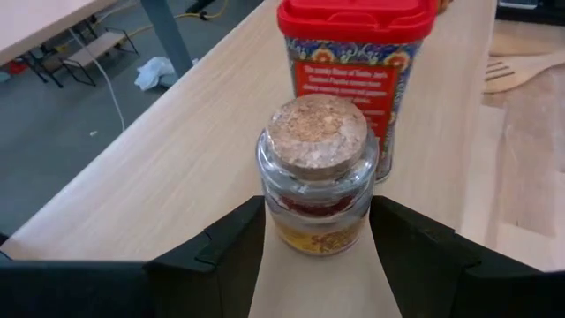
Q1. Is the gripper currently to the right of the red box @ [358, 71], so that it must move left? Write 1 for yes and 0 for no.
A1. 0

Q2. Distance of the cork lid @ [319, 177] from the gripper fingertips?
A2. 2.7 cm

